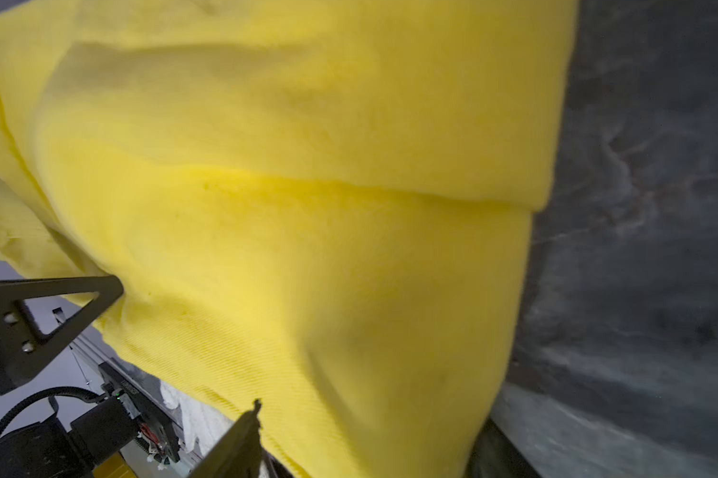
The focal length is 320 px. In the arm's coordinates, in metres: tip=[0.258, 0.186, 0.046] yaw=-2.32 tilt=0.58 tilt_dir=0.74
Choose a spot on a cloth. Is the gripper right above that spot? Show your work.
Cloth: pixel (355, 94)
Where the gripper would land: (409, 363)
Offset right in the image ≈ -0.005 m
Offset up in the image ≈ 0.086 m
Image right, in the arm's axes = (cos(yaw), sin(yaw)) = (cos(-2.32), sin(-2.32)) = (-0.681, -0.732)
Image up, in the arm's axes = (-sin(yaw), cos(yaw)) = (0.732, -0.681)
Move = offset right × image right + offset up × image up = -0.005 × (-0.681, -0.732) + 0.086 × (0.732, -0.681) = (0.066, -0.055) m
Goal = tip + move = (0.258, 0.186) + (0.066, -0.055) = (0.324, 0.131) m
Distance to move = √(0.066² + (-0.055)²) = 0.086 m
Lined up (within 0.02 m)? 0.086 ≥ 0.02, so no
